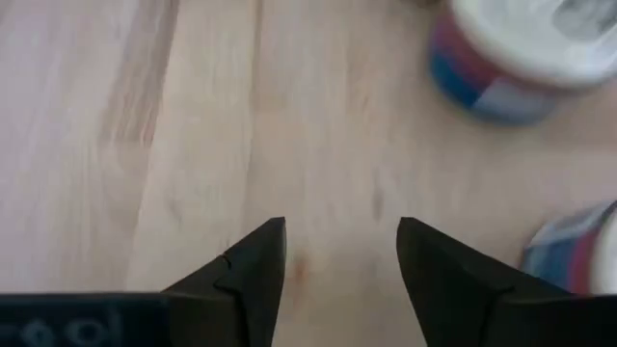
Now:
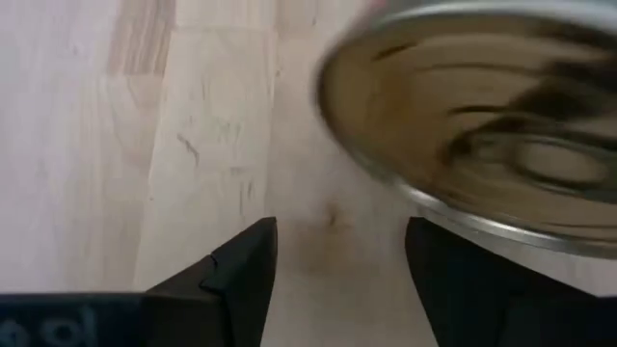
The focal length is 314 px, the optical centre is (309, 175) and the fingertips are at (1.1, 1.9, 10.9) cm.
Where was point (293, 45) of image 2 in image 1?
[265, 117]
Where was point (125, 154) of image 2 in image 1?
[113, 215]
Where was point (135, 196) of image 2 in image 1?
[120, 252]
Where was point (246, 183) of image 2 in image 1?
[224, 239]
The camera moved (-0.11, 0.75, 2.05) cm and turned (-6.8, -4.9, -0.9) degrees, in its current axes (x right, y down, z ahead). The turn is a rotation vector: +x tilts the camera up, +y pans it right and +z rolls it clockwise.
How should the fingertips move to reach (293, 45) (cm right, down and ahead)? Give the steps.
In image 1: (265, 117)
Lens distortion: small
Corrected for the turn = (265, 117) rotated by (6.8, 4.9, 0.9) degrees = (292, 78)
Parallax in y = 78 - 45 = 33 px
Pixels from centre = 78 - 175 = -97 px
Depth = (focal length · move down - pixels from centre · move ahead) / parallax = (314 · 0.75 - (-97) · 2.05) / 33 = (235.5 - (-198.85)) / 33 = 434.35 / 33 = 13.2 cm
Right of the camera = (x - centre x) · depth / focal length = (293 - 309) · 13.2 / 314 = -0.7 cm
Down from the camera = (y - centre y) · depth / focal length = (45 - 175) · 13.2 / 314 = -5.5 cm
From the fingertips = (right, down, depth) - fingertips = (-0.7, -5.5, 13.2) - (1.1, 1.9, 10.9) = (-1.8, -7.4, 2.3) cm
Between the fingers? no
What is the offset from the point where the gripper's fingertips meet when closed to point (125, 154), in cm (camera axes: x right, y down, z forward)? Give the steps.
In image 1: (113, 215)
Lens distortion: small
Corrected for the turn = (113, 215) rotated by (6.8, 4.9, 0.9) degrees = (149, 174)
Parallax in x = 149 - 125 = 24 px
Pixels from centre = 149 - 309 = -160 px
Depth = (focal length · move right - pixels from centre · move ahead) / parallax = (314 · (-0.11) - (-160) · 2.05) / 24 = (-34.54 - (-328)) / 24 = 293.46 / 24 = 12.2 cm
Right of the camera = (x - centre x) · depth / focal length = (125 - 309) · 12.2 / 314 = -7.1 cm
Down from the camera = (y - centre y) · depth / focal length = (154 - 175) · 12.2 / 314 = -0.8 cm
From the fingertips = (right, down, depth) - fingertips = (-7.1, -0.8, 12.2) - (1.1, 1.9, 10.9) = (-8.2, -2.7, 1.3) cm
Between the fingers? no
